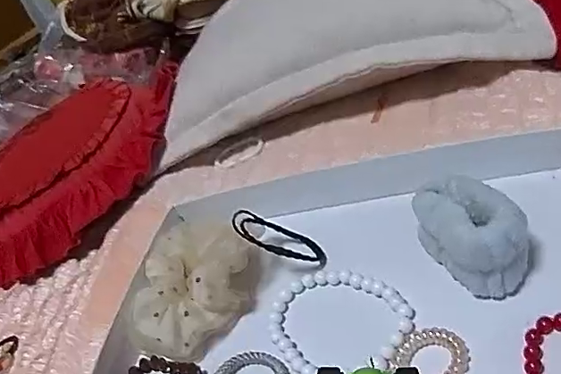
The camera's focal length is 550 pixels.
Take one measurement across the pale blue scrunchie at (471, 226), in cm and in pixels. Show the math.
Actual span ~ 8.3 cm
Edge pixels: (425, 185), (525, 278)
Span in the image = sqrt((525 - 425)**2 + (278 - 185)**2) = 137 px
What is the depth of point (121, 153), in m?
0.527
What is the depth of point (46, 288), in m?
0.516
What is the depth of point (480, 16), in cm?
43.3
